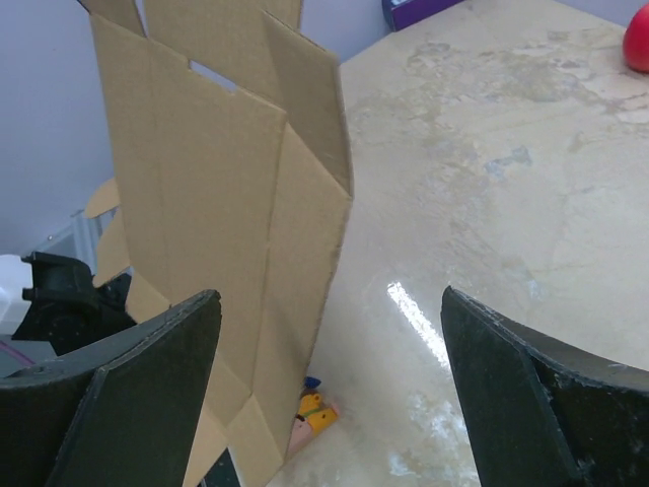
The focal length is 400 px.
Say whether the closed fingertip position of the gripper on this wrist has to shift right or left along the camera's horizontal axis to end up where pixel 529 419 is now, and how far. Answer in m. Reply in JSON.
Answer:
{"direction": "right", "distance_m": 0.043}

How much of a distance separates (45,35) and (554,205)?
647 mm

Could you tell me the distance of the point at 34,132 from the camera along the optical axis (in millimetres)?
565

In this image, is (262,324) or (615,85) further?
(615,85)

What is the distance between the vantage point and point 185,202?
0.228 m

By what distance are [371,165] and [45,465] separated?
0.507m

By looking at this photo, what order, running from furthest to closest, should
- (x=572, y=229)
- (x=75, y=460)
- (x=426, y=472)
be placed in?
(x=572, y=229) > (x=426, y=472) > (x=75, y=460)

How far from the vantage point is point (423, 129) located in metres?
0.544

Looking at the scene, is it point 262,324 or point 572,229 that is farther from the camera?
point 572,229

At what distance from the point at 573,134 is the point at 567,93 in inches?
2.83

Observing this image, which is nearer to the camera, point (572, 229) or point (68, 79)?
point (572, 229)

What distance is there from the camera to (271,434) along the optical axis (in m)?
0.225

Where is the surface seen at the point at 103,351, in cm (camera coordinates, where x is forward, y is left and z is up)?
(8.7, 5.0, -2.2)

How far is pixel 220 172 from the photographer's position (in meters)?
0.193

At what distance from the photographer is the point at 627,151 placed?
43.7cm

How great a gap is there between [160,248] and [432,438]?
0.914 feet

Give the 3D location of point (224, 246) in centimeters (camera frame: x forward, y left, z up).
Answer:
(21.2, 5.7, 0.2)

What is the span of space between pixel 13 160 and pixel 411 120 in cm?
58.0

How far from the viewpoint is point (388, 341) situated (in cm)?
40.9

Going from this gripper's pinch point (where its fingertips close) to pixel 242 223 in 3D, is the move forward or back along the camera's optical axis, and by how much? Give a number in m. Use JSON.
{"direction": "forward", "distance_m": 0.044}

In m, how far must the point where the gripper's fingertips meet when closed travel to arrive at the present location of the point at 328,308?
0.304

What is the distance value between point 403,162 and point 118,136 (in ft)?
1.159

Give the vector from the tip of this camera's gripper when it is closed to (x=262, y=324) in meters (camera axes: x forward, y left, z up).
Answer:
(0.059, 0.035, -0.021)

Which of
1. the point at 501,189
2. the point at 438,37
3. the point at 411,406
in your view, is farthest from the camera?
the point at 438,37

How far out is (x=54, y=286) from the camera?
15.18 inches

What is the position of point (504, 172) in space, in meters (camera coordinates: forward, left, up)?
(0.471, -0.204, 0.091)

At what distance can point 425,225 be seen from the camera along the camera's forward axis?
46.5cm
